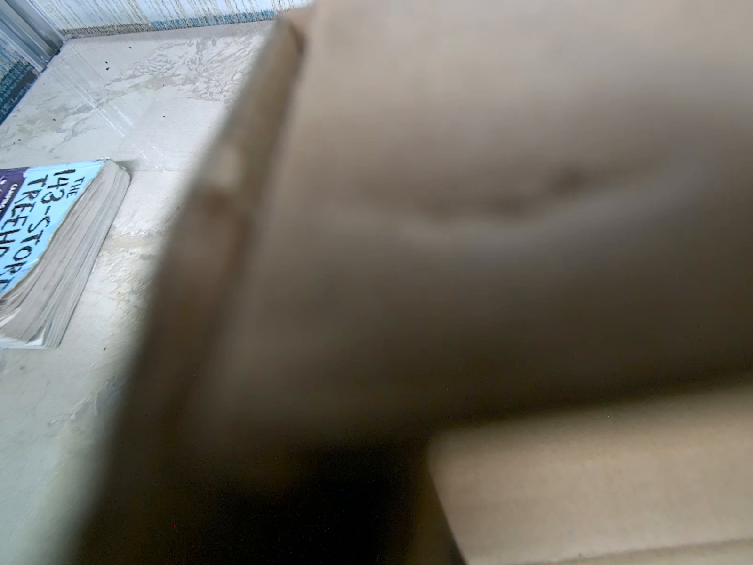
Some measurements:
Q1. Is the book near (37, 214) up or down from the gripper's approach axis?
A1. up

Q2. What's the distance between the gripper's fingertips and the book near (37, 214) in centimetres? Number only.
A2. 28.3

